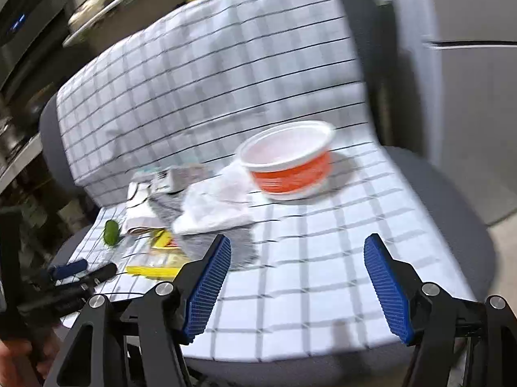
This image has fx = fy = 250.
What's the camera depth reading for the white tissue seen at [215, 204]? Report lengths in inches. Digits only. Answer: 13.4
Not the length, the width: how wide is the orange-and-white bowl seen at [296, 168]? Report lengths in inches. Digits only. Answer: 4.5
